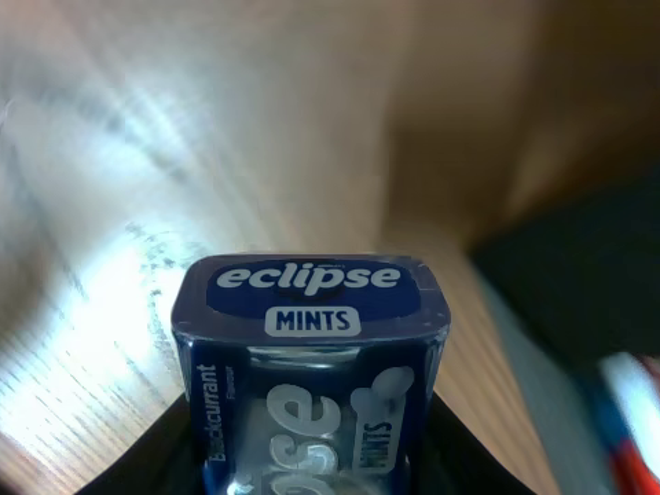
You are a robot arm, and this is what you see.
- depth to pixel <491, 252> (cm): 18
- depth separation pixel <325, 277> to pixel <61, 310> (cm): 12
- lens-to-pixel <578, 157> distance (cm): 17
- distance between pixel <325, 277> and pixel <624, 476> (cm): 23
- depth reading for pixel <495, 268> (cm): 19
